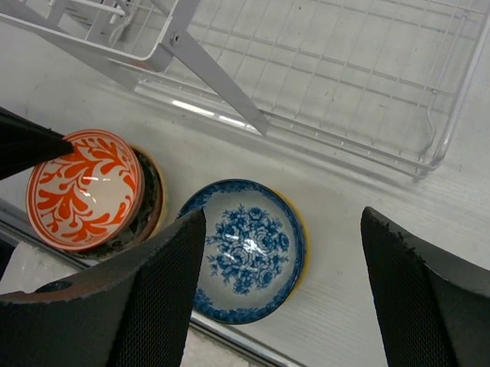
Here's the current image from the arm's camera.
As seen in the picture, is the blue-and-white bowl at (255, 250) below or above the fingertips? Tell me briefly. The blue-and-white bowl at (255, 250) appears below the fingertips in the picture.
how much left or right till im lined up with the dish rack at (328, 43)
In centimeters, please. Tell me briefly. 4.8 cm to the right, more or less.
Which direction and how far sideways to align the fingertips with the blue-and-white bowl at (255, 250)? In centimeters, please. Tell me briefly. My estimate is 2.9 cm to the left.
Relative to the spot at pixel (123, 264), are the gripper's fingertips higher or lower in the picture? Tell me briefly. The gripper's fingertips are higher in the picture.
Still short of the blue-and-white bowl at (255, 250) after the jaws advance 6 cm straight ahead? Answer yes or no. Yes
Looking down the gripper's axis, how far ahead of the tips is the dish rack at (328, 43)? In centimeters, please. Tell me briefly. Still 28.9 cm.
